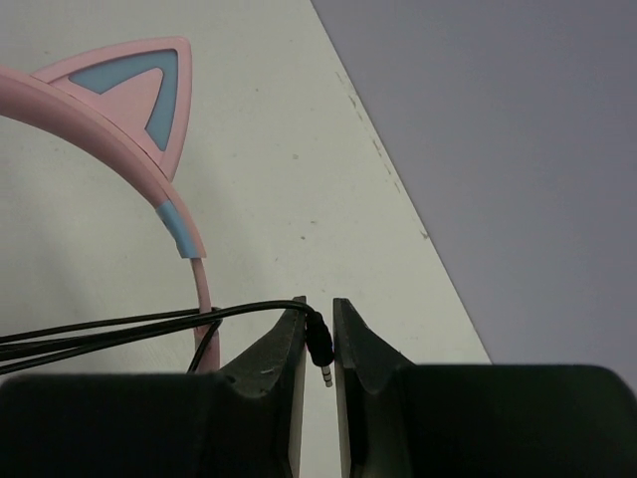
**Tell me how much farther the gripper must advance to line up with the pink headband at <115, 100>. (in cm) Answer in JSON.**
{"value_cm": 4.3}

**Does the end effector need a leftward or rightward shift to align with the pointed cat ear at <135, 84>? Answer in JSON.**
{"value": "left"}

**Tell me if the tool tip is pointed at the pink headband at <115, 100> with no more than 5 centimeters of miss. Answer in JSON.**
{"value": false}

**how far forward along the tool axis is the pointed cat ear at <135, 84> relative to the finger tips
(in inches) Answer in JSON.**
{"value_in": 1.9}

